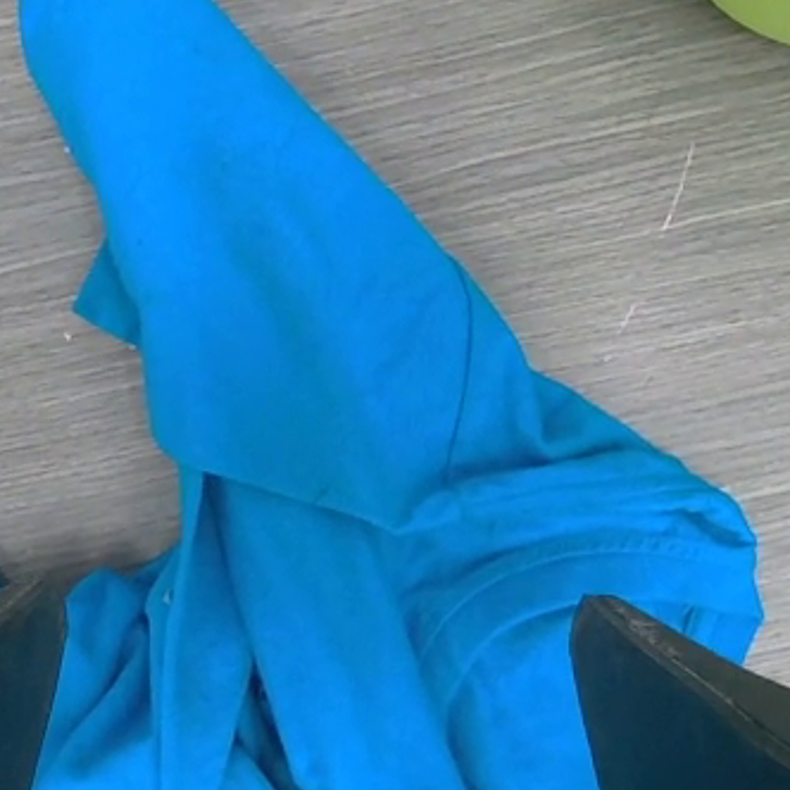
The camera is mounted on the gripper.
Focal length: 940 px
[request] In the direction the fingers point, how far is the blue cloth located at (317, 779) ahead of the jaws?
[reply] Around 29 millimeters
